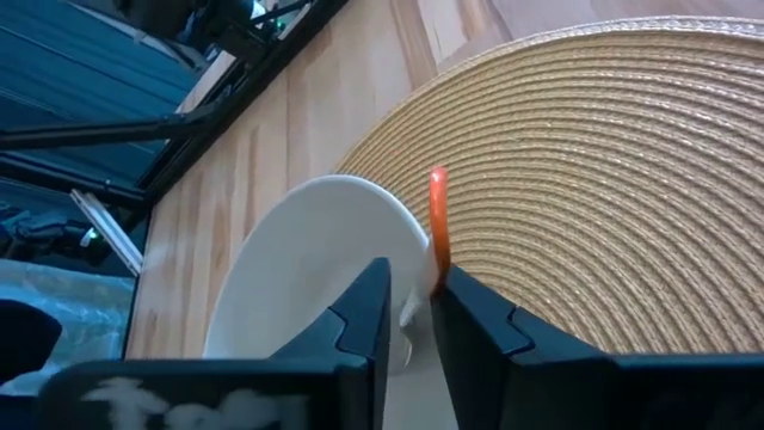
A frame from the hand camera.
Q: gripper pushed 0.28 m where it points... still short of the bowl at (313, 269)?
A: No.
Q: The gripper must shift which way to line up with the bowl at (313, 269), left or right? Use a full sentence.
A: In this image, the bowl at (313, 269) sits on the gripper's left.
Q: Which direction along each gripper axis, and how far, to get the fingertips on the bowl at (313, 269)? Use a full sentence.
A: The TCP reaches the bowl at (313, 269) after a tool-frame translation of 0.053 m left, 0.059 m down and 0.114 m forward.
